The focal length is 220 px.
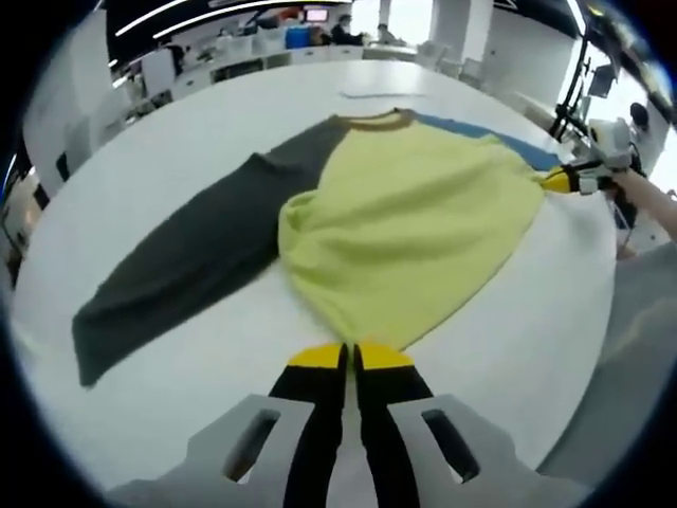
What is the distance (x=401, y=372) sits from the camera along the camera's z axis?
8.1 centimetres

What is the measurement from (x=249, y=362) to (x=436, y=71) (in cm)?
277.9

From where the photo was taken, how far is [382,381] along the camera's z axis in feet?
0.247

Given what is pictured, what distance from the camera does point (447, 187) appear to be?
0.627 feet

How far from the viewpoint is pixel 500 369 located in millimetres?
111

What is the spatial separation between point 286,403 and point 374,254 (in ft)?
0.359

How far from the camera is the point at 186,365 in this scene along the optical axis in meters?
0.106

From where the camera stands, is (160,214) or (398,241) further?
(160,214)

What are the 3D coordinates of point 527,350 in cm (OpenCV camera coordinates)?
(13.8, 7.8, 11.7)

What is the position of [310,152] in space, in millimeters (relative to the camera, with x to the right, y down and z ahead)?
(-42, -108, 234)

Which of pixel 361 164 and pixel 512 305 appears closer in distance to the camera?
pixel 512 305

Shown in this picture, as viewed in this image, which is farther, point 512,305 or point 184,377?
point 512,305

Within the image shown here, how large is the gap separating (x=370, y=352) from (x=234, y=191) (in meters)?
0.190

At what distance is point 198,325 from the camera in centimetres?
12.4

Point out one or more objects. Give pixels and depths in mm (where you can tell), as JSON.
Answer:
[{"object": "yellow-bodied garment", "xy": [414, 233], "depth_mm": 160}, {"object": "large white table", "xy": [159, 138]}]

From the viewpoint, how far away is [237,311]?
0.133 metres

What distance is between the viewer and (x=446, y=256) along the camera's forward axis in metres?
0.159

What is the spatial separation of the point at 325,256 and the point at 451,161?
0.590 ft
